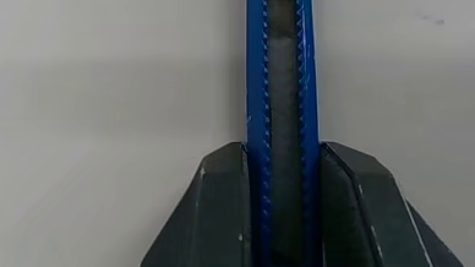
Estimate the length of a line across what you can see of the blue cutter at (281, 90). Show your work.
Physical span ~ 1.4 cm
Edges: (246, 92), (316, 90)
Span in pixels = sqrt((316 - 246)**2 + (92 - 90)**2) = 70 px
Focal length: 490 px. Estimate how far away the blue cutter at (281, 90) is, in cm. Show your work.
Depth = focal length * physical span / span in pixels = 490 * 1.4 / 70 = 9.8 cm
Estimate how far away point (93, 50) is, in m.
0.112
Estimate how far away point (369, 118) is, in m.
0.101
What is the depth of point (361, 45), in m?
0.106
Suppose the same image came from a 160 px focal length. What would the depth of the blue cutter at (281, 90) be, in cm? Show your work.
Depth = focal length * physical span / span in pixels = 160 * 1.4 / 70 = 3.2 cm
